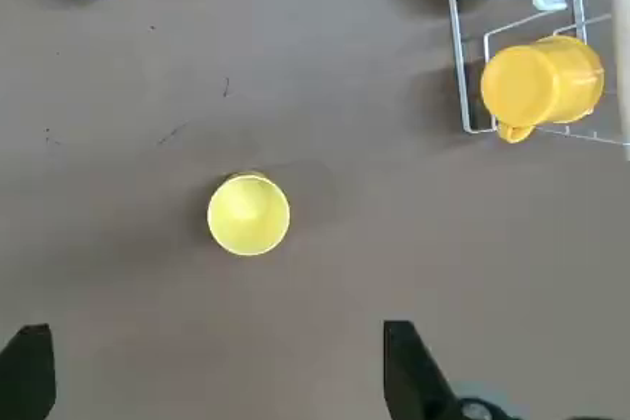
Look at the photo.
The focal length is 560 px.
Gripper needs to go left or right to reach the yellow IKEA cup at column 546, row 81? right
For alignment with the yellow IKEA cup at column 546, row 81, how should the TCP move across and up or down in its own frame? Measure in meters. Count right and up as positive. (0.232, 0.058)
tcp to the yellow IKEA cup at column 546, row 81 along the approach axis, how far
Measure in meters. 0.281
